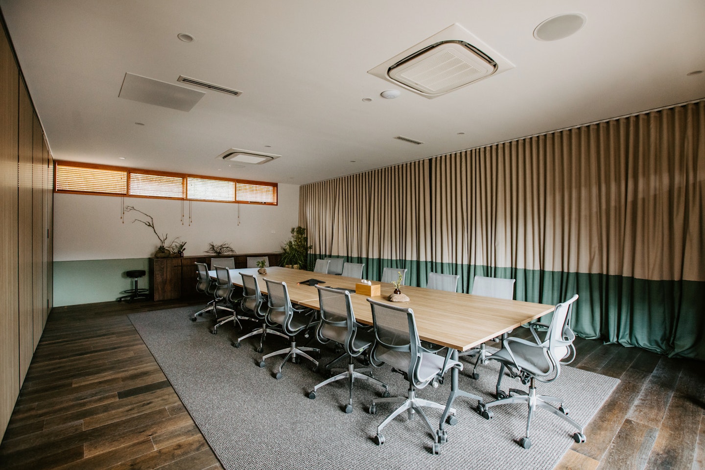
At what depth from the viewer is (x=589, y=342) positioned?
4277 millimetres

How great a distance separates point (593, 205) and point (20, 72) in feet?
20.7

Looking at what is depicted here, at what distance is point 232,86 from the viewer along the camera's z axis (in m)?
3.21

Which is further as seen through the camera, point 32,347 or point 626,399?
point 32,347

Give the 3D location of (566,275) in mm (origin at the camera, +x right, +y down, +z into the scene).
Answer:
(3010, 568, 4629)

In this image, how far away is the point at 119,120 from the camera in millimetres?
4141

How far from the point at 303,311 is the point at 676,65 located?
4.19 metres

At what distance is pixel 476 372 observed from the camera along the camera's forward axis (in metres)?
3.38

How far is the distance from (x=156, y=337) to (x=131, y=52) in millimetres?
3654

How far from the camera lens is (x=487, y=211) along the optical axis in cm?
550

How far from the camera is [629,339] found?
13.5 feet

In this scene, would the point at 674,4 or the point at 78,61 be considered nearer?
the point at 674,4

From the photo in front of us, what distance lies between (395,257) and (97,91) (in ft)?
17.8

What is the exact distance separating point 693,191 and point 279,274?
5.54 m

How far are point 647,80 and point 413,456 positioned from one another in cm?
387

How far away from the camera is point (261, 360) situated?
3764mm

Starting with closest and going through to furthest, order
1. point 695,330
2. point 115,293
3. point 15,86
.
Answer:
point 15,86 < point 695,330 < point 115,293

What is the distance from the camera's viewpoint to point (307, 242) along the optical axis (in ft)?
31.4

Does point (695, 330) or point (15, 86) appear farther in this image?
point (695, 330)

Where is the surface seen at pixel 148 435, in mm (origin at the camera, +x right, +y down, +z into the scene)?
(-1485, 1464, 2398)

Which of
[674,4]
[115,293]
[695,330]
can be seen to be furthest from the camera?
[115,293]

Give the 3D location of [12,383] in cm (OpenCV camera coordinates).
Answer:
(-272, 119, 264)

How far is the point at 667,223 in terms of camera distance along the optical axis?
3811 mm
